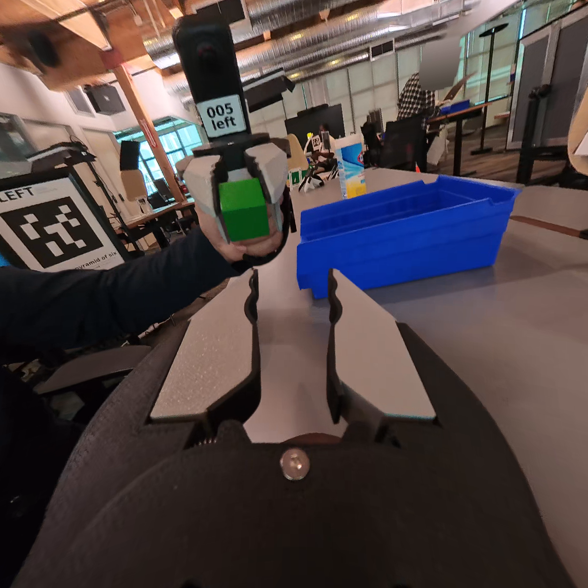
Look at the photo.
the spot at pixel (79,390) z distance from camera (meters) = 0.532
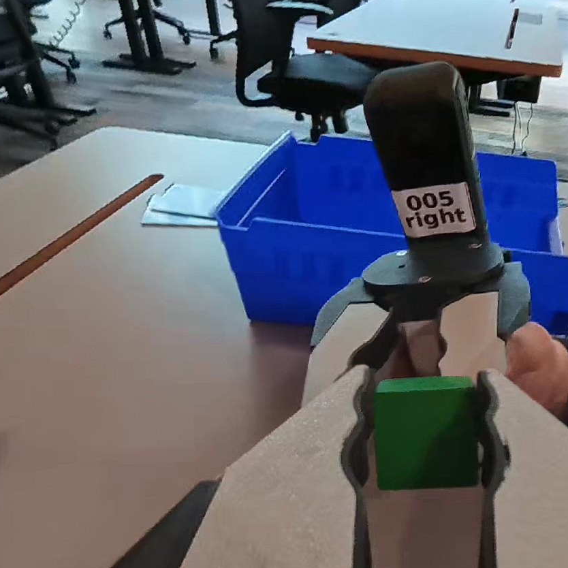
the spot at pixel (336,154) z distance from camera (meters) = 0.632
